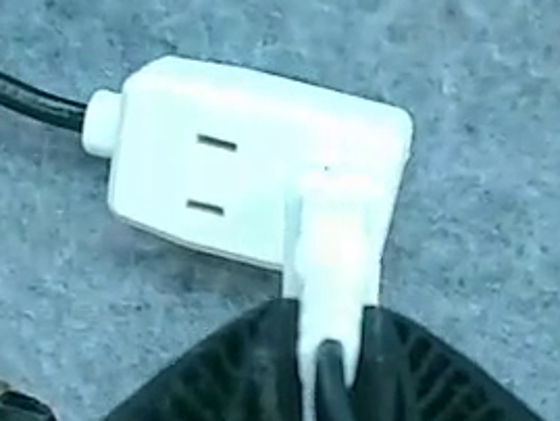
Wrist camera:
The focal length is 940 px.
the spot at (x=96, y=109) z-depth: 6.6 inches
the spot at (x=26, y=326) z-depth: 7.8 inches
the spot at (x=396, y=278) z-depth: 7.0 inches
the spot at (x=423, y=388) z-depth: 4.4 inches
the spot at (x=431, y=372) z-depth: 4.5 inches
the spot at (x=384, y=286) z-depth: 7.0 inches
